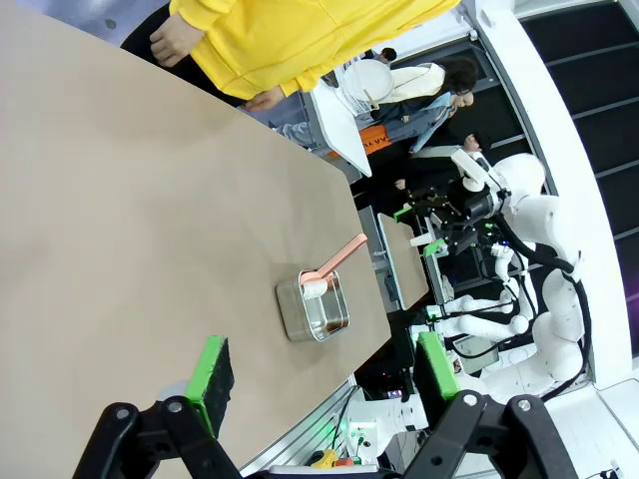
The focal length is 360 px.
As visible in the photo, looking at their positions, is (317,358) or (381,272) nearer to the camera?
(317,358)

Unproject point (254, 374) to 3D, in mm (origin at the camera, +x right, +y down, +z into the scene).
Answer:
(-93, 186, 493)

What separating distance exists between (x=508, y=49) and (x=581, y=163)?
1632 mm

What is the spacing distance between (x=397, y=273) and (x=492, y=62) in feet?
11.203

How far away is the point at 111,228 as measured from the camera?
350mm

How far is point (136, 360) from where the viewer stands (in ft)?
1.078

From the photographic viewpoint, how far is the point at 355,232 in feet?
3.766

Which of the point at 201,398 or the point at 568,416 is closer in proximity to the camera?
the point at 201,398

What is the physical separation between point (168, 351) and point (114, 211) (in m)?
0.169

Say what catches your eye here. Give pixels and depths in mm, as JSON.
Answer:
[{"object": "pan", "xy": [301, 321], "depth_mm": 589}]

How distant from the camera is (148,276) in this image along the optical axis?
380 millimetres

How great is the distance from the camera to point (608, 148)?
323.0cm

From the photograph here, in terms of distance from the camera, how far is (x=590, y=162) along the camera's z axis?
3.350m

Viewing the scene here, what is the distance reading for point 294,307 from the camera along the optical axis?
23.40 inches

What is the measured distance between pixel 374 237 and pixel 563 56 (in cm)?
368.7

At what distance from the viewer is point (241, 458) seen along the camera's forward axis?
1.340ft

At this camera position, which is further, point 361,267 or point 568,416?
point 568,416

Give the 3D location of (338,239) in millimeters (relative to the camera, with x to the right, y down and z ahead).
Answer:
(55, -17, 984)
